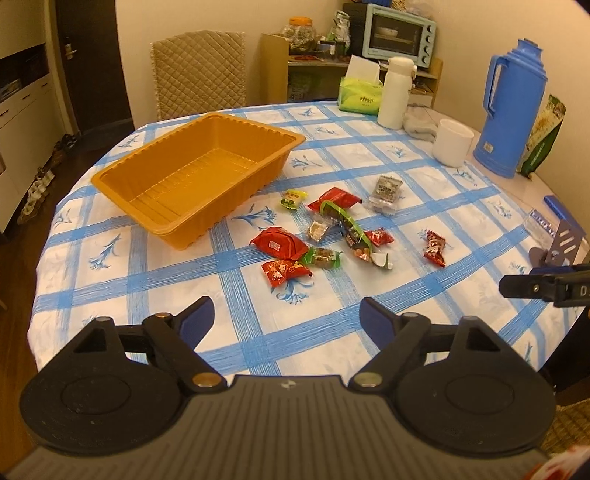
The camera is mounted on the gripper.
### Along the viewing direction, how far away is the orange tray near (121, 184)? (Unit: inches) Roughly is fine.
15 in

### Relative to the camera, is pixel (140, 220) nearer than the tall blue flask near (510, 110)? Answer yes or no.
Yes

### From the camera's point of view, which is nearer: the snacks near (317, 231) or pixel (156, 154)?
The snacks near (317, 231)

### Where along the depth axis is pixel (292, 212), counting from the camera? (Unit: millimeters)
380 mm

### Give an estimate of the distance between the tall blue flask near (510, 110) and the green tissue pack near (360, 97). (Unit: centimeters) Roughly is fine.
40 cm

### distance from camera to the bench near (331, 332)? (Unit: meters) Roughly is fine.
0.26 m

